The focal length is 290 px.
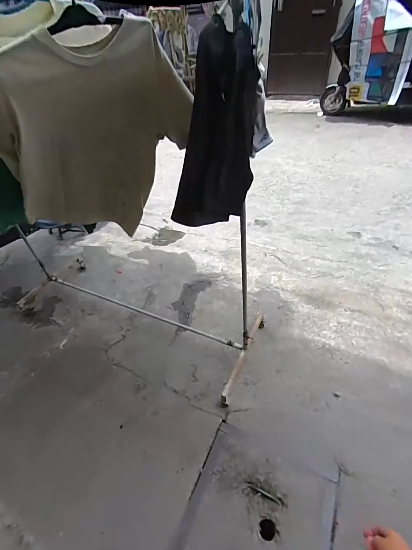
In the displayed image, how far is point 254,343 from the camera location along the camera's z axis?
162.2 centimetres

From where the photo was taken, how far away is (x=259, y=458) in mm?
1209

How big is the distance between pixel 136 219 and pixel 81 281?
1.221 meters

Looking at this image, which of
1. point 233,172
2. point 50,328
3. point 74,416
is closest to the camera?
point 233,172

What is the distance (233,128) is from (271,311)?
4.205 ft

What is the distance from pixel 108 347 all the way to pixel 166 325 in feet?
1.188

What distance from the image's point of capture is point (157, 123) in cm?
82.8

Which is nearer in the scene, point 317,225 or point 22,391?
point 22,391

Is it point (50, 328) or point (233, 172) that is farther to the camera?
point (50, 328)

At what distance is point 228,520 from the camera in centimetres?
106.2

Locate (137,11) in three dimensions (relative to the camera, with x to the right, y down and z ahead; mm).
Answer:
(-258, -992, 1090)

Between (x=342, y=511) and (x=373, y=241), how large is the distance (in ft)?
5.762

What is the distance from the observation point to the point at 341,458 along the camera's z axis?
1171 millimetres

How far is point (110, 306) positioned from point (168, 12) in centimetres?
155.9

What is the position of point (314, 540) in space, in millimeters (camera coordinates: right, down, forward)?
(379, 925, 1007)

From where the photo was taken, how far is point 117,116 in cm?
78.7

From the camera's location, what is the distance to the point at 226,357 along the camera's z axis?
156.0cm

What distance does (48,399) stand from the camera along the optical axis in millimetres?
1456

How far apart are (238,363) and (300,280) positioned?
0.809m

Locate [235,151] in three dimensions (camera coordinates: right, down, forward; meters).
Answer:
(0.074, -0.312, 0.728)

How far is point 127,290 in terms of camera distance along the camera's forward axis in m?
2.020

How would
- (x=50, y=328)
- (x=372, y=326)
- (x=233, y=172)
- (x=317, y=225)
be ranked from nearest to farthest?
(x=233, y=172) → (x=372, y=326) → (x=50, y=328) → (x=317, y=225)

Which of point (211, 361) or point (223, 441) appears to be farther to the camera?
point (211, 361)
